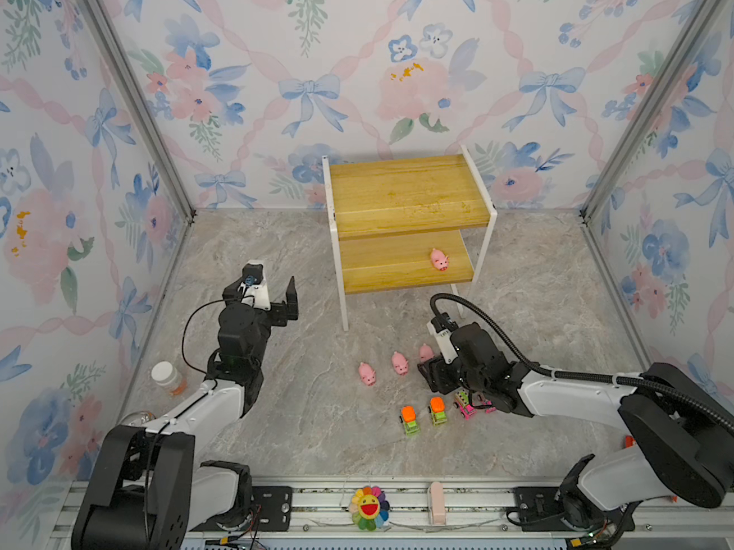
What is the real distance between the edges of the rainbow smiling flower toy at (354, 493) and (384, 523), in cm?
7.1
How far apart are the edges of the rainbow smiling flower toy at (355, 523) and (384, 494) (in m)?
0.069
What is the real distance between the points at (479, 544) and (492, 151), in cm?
87.5
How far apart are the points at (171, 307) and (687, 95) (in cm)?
126.5
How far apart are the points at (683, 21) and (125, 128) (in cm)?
121.6
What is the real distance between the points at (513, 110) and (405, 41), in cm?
31.3
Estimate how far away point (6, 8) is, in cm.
62.9
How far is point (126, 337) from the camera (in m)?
0.963
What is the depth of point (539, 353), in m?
0.954
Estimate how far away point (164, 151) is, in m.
1.080
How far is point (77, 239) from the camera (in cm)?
78.6
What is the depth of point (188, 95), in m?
0.982
